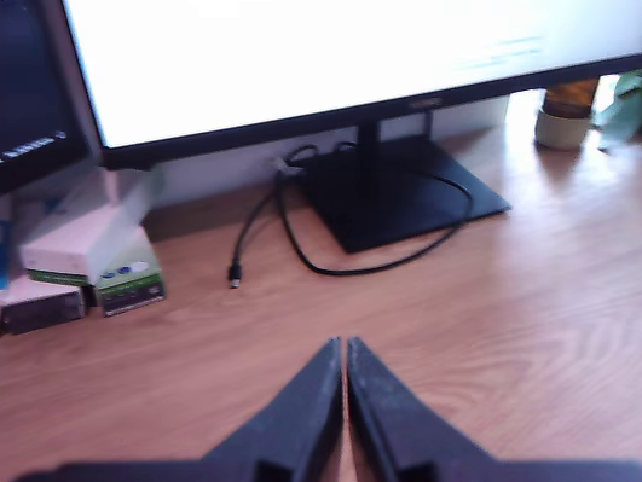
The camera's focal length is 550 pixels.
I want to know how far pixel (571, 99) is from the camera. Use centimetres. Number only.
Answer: 61.2
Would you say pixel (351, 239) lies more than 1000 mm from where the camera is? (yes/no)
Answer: No.
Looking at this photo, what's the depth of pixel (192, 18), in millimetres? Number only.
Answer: 374
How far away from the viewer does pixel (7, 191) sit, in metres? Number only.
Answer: 0.350
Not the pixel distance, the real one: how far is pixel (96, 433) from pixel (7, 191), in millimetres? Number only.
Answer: 162
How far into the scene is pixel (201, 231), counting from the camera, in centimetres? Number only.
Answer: 52.2
